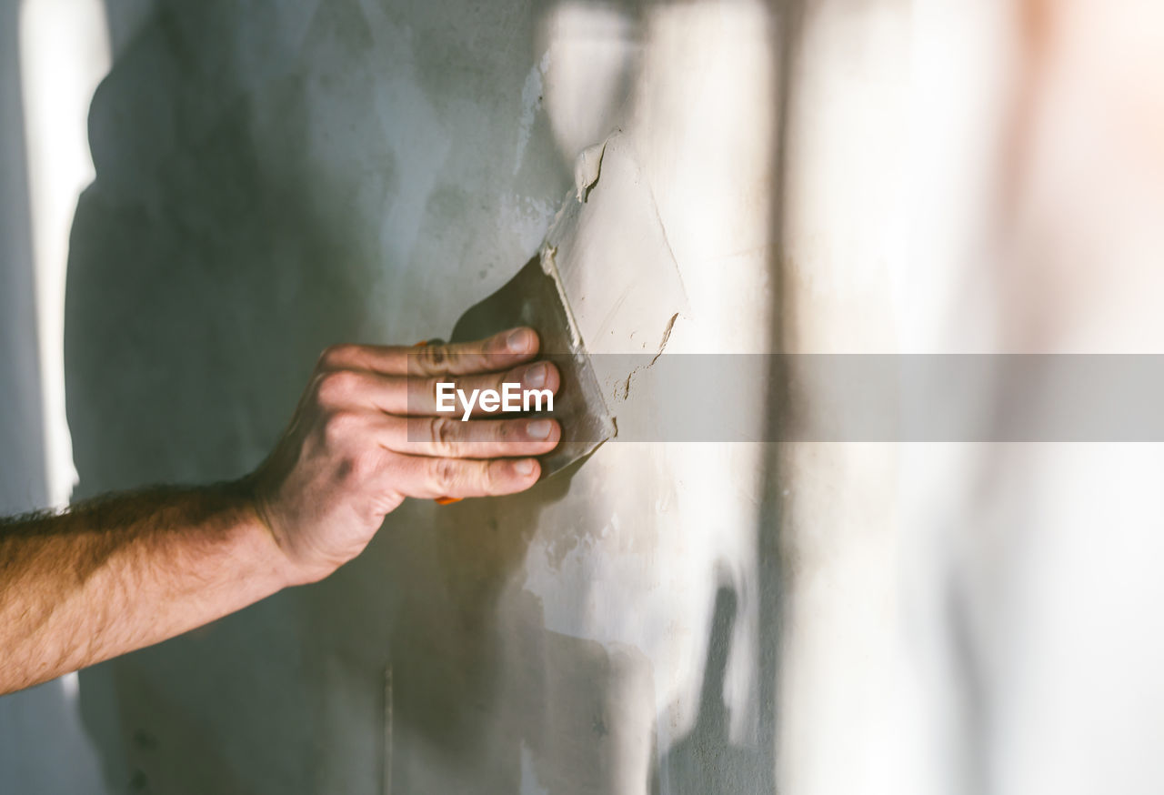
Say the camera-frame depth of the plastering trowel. Approximately 45.4 centimetres.
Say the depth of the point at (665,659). Approximately 41.9 centimetres.
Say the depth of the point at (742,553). Approximately 38.4 centimetres.
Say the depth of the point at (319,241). Approximately 58.2 centimetres.
